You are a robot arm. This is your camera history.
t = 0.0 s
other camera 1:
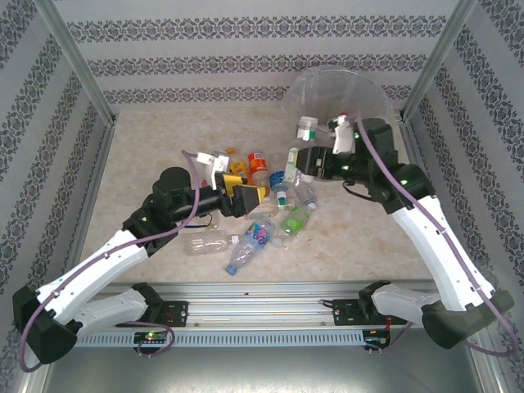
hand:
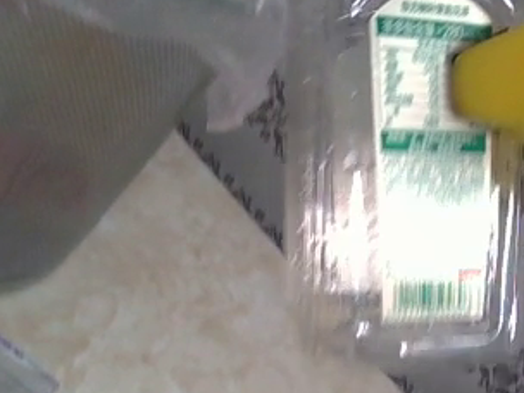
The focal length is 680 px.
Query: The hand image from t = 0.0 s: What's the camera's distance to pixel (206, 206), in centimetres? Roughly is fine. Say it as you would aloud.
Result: Seventy-two centimetres.
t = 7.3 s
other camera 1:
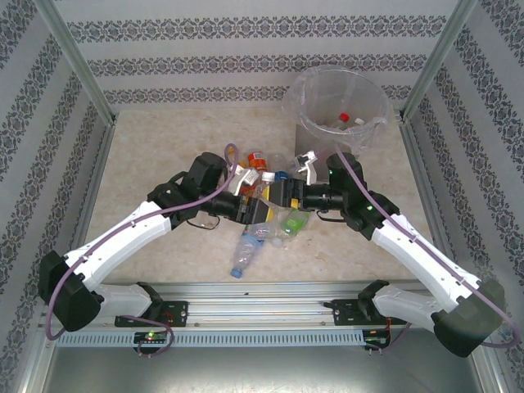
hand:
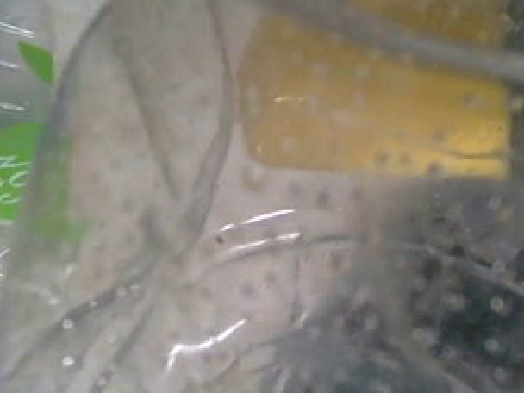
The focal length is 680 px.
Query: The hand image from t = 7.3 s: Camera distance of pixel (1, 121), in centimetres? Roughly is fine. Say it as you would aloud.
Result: Twenty-six centimetres.
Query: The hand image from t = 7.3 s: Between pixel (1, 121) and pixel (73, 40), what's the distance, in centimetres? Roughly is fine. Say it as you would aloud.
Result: Eleven centimetres.
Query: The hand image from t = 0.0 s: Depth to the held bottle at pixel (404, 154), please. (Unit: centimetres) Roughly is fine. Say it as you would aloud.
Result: Sixteen centimetres.
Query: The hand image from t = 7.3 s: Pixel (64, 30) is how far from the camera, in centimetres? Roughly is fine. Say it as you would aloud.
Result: Thirty-six centimetres.
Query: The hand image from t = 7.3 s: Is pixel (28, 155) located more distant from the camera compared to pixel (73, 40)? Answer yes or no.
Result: No.
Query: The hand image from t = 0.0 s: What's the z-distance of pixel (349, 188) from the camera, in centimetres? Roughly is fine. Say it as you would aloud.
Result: Sixteen centimetres.
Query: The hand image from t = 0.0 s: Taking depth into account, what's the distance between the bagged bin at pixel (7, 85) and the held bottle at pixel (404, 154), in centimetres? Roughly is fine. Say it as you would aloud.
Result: Twenty-six centimetres.
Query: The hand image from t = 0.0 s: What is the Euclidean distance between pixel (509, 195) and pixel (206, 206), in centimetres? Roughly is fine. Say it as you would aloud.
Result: Fifty-eight centimetres.
